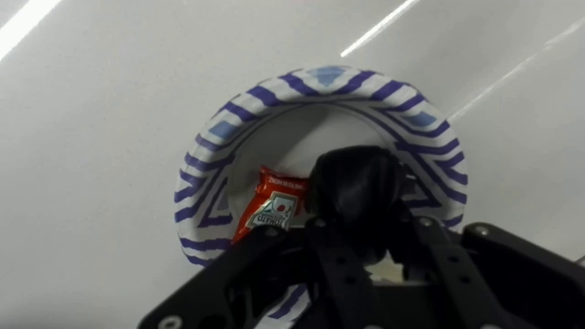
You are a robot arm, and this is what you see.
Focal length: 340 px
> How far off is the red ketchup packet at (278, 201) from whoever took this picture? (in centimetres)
around 19 centimetres
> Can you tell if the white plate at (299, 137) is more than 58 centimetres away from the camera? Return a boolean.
false
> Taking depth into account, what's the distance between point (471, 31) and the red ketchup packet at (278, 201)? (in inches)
around 7 inches
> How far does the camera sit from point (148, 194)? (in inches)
around 10 inches
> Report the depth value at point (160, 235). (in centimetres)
around 25 centimetres
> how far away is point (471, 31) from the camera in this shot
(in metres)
around 0.22 metres
